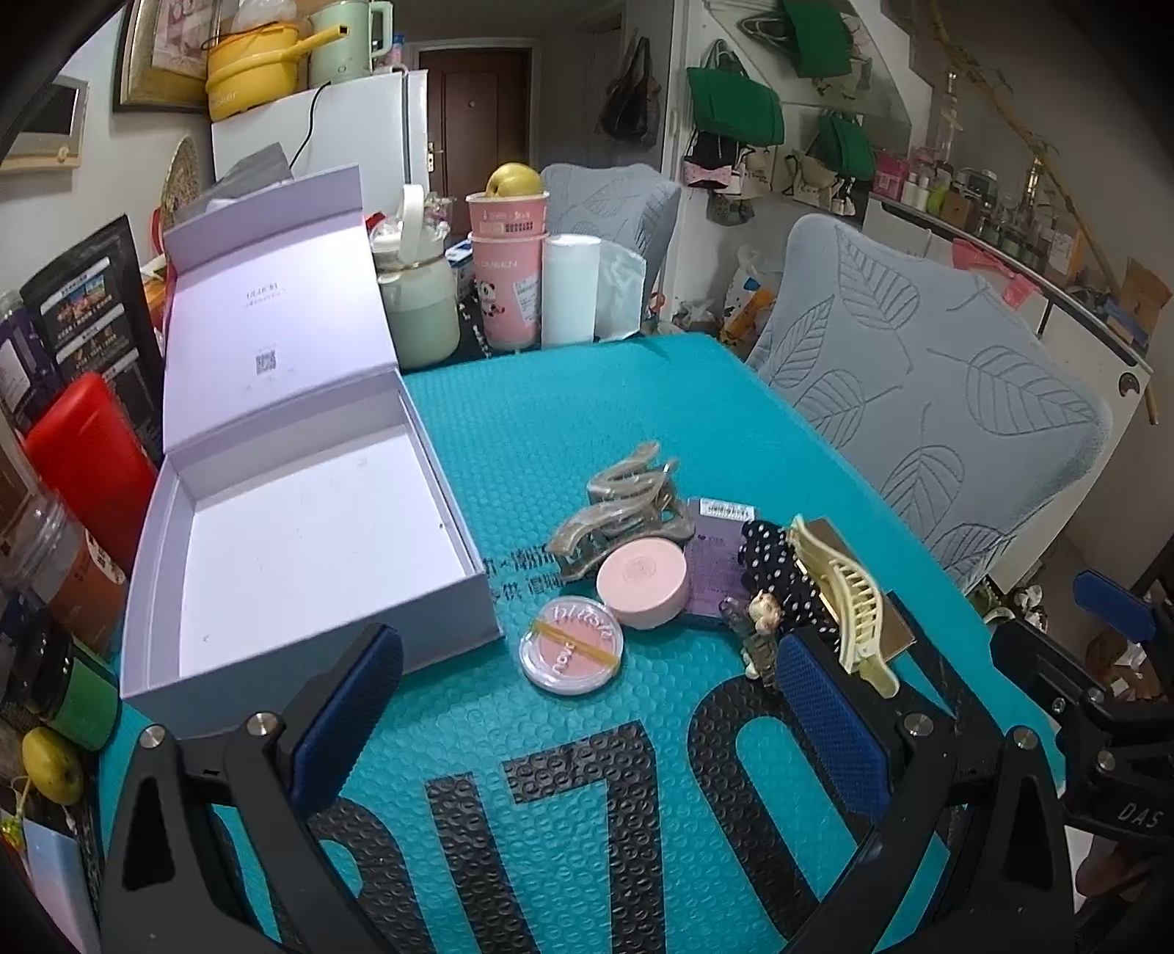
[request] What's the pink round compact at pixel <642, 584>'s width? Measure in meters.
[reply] Roughly 0.047m.
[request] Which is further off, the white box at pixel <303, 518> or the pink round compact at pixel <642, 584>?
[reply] The white box.
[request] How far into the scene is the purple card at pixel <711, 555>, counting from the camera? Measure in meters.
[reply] Roughly 0.261m.
